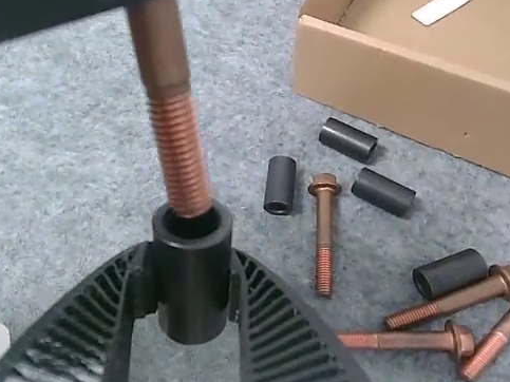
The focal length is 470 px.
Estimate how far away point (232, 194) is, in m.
0.311
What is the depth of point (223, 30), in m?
0.389
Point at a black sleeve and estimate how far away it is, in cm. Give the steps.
Location: (191, 282)
Endpoints: (153, 272), (229, 272)
Size in the image = 229 - 153 = 76 px
Physical size ≈ 2.0 cm
Distance = focal length × physical size / size in the image = 470 × 2.0 / 76 = 12.4 cm
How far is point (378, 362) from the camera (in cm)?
25.1
